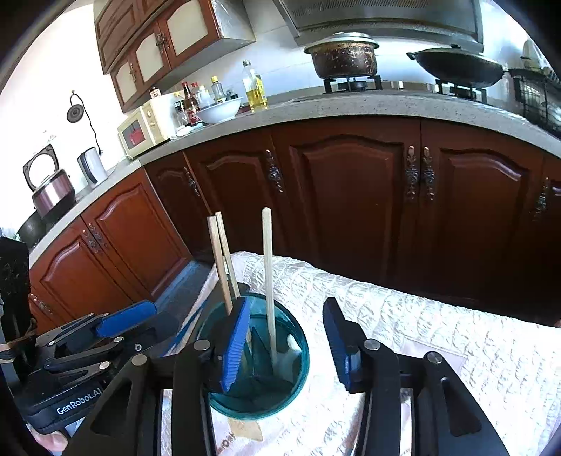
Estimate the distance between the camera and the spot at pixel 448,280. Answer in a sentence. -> From the lens, the spot at pixel 448,280 is about 579 millimetres away.
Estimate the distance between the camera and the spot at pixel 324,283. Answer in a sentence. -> From the lens, the spot at pixel 324,283 is about 310 millimetres away.
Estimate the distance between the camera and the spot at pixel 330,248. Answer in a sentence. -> From the lens, the spot at pixel 330,248 is about 748 millimetres away.
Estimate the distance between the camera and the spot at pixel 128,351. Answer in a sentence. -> From the lens, the spot at pixel 128,351 is about 93 millimetres away.
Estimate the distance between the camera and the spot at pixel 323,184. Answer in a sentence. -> From the lens, the spot at pixel 323,184 is about 590 millimetres away.
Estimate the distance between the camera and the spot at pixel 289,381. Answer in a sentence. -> From the lens, the spot at pixel 289,381 is about 175 millimetres away.
